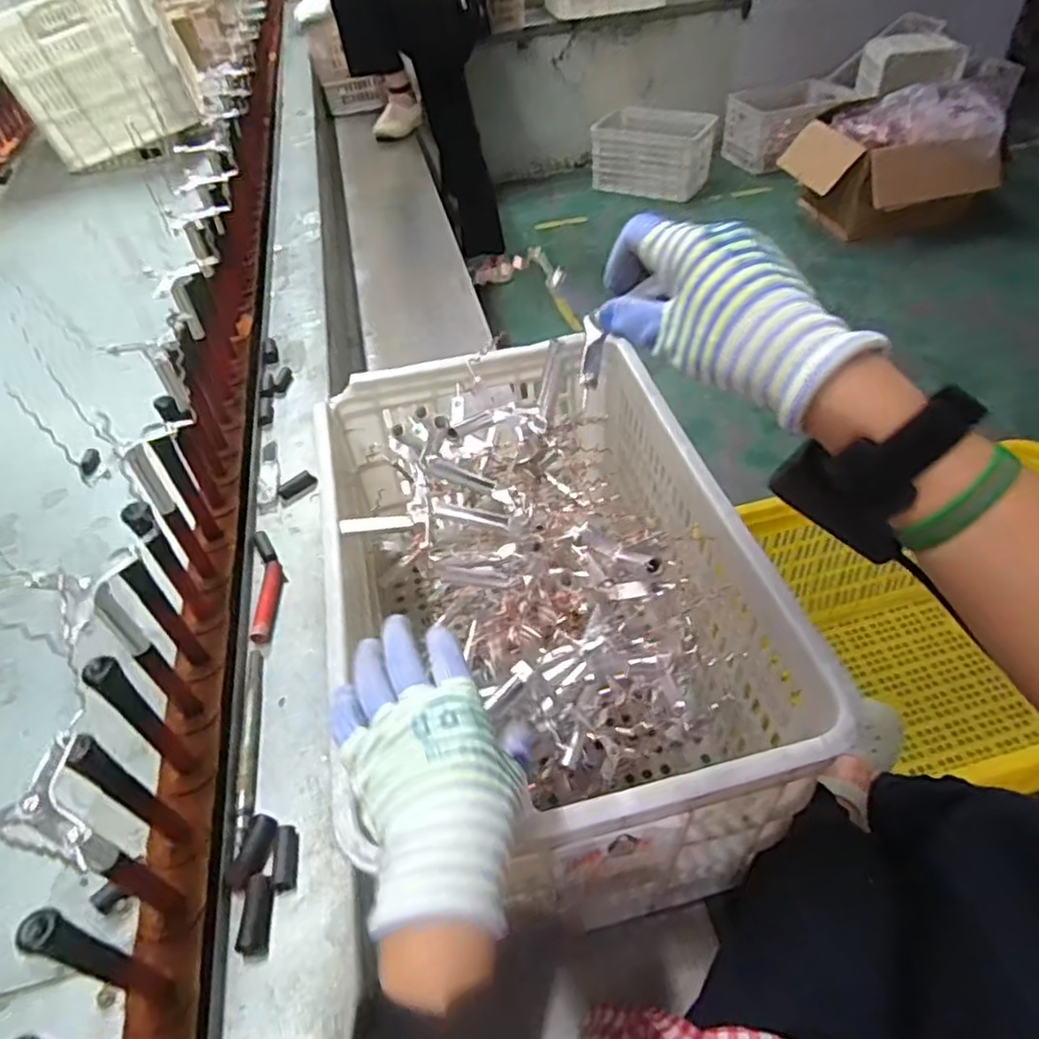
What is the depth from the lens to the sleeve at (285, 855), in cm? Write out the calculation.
Edge pixels: (286, 824), (281, 893)
True span across the view ≈ 5.1 cm
Span in pixels = √((286 - 281)² + (893 - 824)²) = 69 px
Focal length ≈ 690 px
Distance from the camera = focal length × true span / span in pixels = 690 × 5.1 / 69 = 51.0 cm
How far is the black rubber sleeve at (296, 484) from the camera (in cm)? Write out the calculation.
Edge pixels: (279, 498), (315, 476)
True span across the view ≈ 4.9 cm
Span in pixels = √((315 - 279)² + (498 - 476)²) = 42 px
Distance from the camera = focal length × true span / span in pixels = 690 × 4.9 / 42 = 80.5 cm
